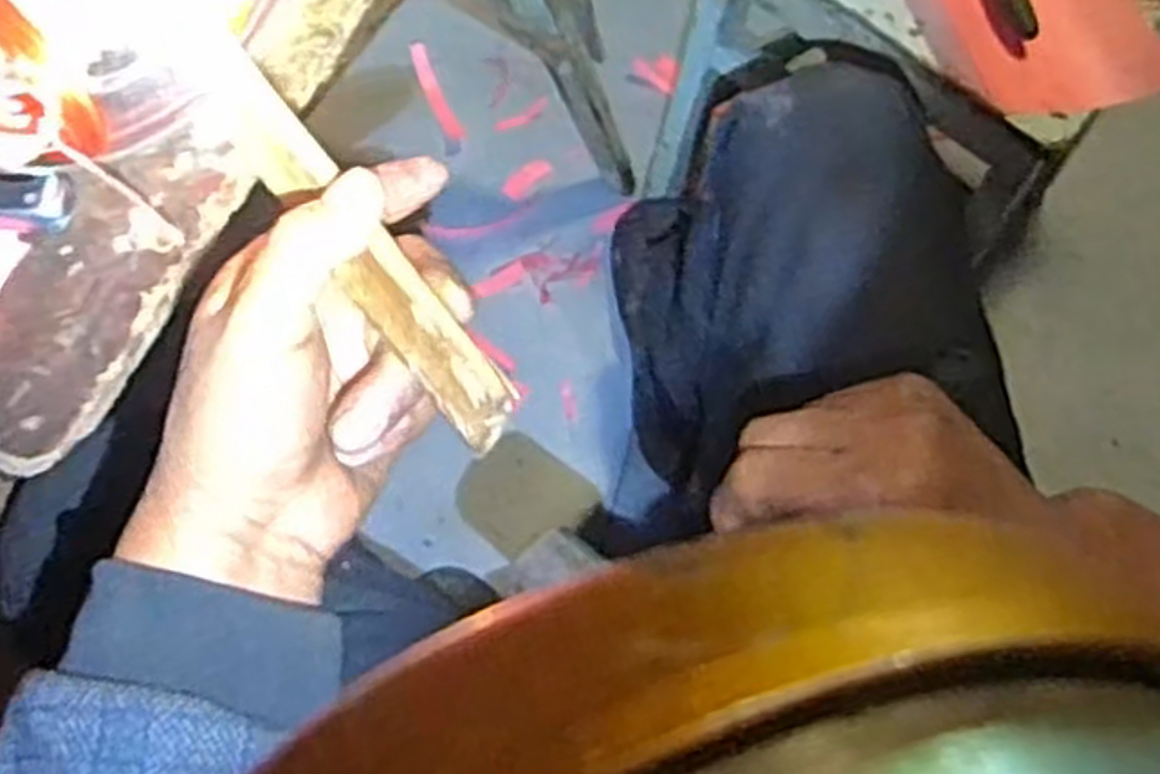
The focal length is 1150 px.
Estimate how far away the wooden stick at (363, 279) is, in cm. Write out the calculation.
Endpoints: (200, 54), (502, 434)
True span ≈ 16.8 cm
Apparent span = √((502 − 200)² + (434 − 54)²) = 485 px
Distance = focal length × true span ÷ apparent span = 1150 × 16.8 ÷ 485 = 39.8 cm
